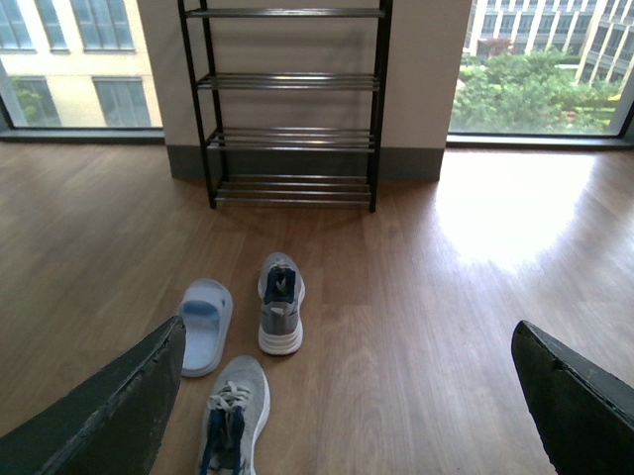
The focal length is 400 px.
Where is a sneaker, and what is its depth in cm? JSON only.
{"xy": [239, 403], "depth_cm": 55.7}
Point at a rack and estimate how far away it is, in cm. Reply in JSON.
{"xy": [355, 190], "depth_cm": 134.1}
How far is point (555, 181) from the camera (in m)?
1.41
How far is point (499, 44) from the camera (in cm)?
158.8
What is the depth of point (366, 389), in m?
0.68
